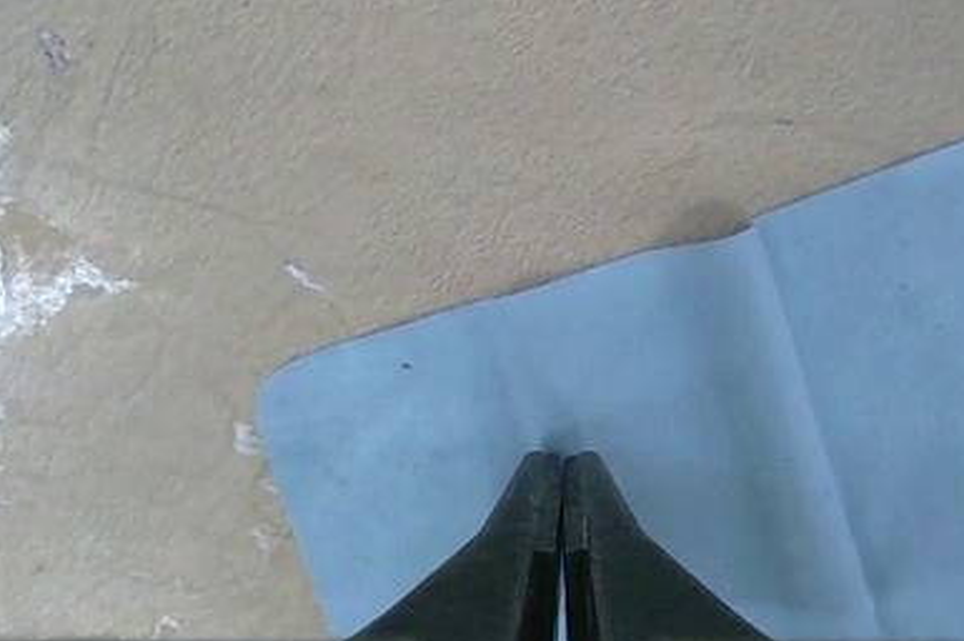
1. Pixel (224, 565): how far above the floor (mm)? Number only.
0
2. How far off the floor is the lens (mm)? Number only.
145
